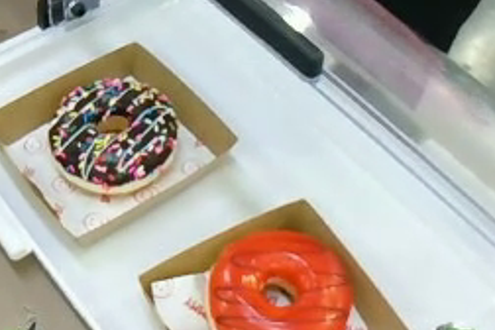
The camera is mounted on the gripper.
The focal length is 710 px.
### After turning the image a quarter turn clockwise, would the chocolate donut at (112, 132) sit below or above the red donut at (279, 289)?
above

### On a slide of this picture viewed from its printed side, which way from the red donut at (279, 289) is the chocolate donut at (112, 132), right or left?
left

